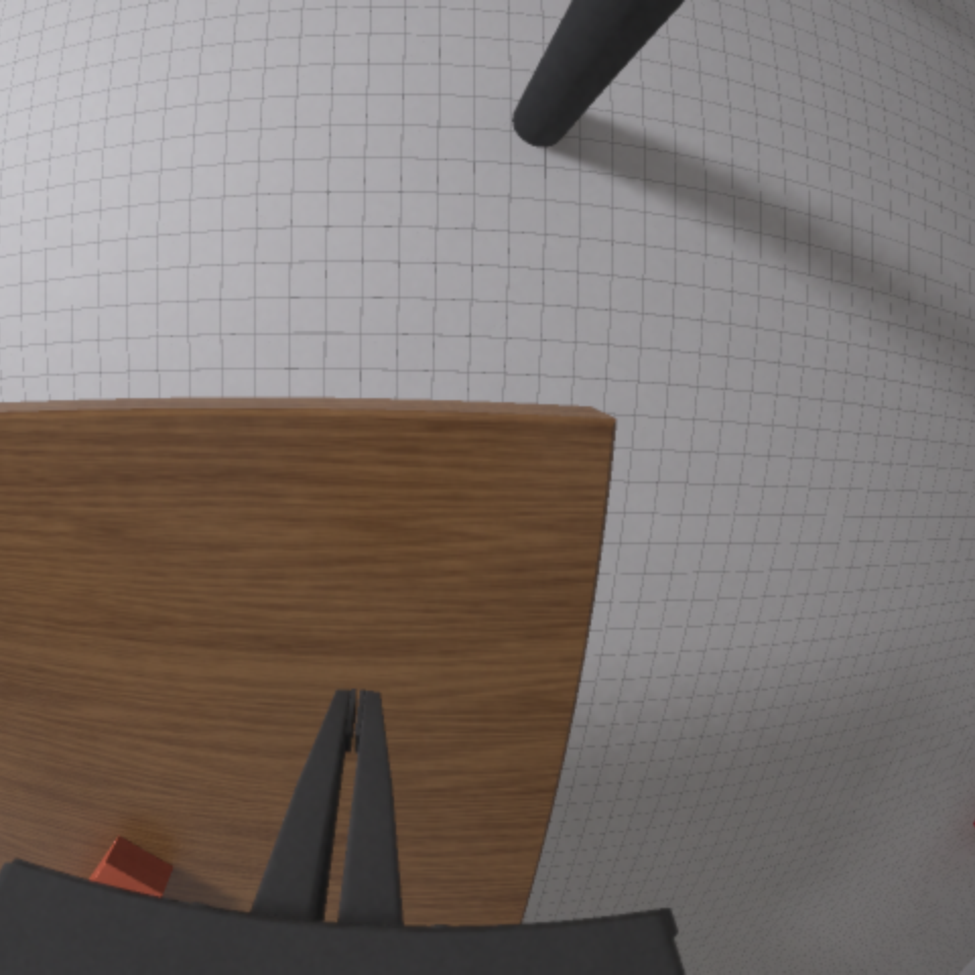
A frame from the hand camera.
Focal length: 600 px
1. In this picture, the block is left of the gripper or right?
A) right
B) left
B
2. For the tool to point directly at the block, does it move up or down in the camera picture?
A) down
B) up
A
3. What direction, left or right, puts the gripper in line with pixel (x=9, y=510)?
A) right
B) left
B
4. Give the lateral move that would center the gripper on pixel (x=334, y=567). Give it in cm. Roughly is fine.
left 1 centimeter
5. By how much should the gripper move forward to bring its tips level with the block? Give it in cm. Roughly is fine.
2 centimeters
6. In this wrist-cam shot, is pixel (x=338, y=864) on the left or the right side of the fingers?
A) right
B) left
B
